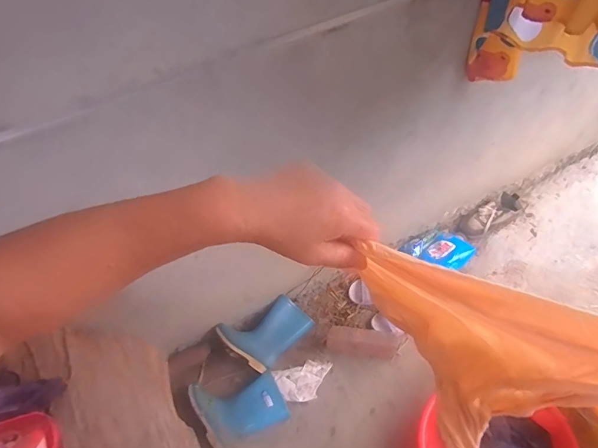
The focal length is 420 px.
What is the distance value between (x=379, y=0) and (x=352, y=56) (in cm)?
10.7

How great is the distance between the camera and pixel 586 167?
1743 millimetres

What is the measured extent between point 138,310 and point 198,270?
18.8 centimetres

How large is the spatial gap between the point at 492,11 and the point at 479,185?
795mm

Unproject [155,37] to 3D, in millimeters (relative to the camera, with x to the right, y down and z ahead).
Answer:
(-224, -289, 684)

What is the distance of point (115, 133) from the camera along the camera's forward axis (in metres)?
0.76

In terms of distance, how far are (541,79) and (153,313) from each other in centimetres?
129.6

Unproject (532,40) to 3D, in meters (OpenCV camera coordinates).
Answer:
(0.483, -0.377, 0.861)

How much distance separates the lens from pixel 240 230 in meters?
0.30

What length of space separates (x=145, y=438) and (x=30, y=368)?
25.2cm

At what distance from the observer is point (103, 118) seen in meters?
0.73

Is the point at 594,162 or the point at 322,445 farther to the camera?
the point at 594,162

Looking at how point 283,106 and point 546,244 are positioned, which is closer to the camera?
point 283,106

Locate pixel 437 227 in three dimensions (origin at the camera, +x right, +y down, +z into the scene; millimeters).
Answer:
(529, 19, 1569)

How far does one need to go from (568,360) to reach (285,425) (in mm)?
1146

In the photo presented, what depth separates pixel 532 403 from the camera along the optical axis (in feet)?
0.92

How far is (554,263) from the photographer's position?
150.7 centimetres

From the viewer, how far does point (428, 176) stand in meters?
1.29

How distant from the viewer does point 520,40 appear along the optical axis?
880 mm

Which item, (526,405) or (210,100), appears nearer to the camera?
(526,405)

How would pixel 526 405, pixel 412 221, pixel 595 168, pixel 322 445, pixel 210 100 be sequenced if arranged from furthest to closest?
pixel 595 168, pixel 412 221, pixel 322 445, pixel 210 100, pixel 526 405

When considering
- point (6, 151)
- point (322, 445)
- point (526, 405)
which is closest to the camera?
point (526, 405)

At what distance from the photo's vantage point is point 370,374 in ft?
4.25
